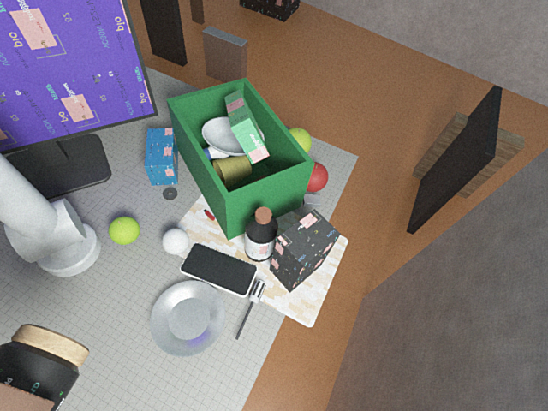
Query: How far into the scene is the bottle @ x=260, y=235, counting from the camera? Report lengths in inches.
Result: 23.0 inches
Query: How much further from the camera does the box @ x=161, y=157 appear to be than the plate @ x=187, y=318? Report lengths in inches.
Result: 4.6 inches
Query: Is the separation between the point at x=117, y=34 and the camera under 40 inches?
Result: yes
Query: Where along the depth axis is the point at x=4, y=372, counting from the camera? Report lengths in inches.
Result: 9.2 inches
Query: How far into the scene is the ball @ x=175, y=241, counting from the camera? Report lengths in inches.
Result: 24.8 inches
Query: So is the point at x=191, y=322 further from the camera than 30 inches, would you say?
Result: no
